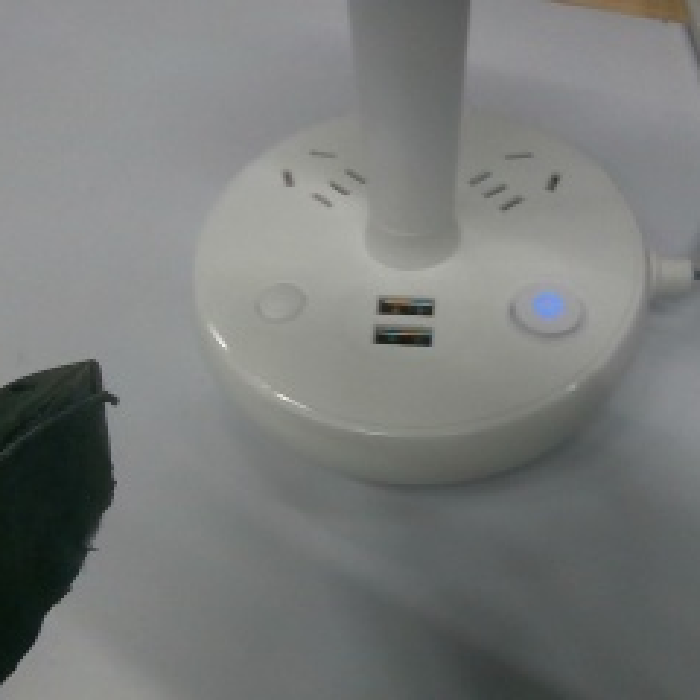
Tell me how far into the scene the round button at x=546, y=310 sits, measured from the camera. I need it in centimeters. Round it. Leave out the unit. 15
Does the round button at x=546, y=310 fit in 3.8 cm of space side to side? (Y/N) Y
